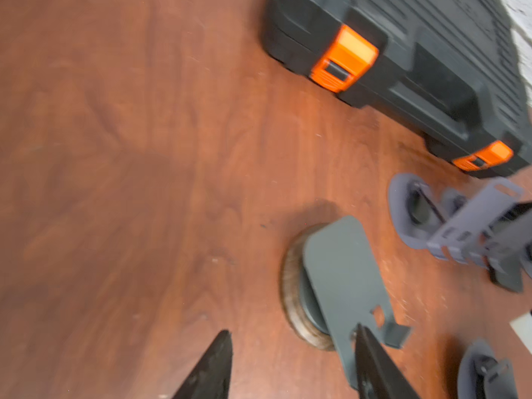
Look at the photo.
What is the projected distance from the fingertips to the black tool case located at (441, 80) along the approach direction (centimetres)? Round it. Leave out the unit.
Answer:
23
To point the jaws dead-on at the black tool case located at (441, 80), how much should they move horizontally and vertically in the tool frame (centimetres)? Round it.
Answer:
16 right, 7 up
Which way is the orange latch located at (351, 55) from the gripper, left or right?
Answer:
right
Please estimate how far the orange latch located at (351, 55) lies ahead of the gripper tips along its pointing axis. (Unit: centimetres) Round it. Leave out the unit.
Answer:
18
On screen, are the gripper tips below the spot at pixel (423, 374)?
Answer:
no
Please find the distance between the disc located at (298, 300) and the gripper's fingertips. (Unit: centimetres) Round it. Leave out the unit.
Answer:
10
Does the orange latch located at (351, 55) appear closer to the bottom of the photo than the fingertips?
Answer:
no
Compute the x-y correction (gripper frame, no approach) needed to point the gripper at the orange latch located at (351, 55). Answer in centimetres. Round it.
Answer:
5 right, 9 up
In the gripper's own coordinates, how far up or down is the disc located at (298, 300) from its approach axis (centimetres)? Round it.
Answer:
6 down
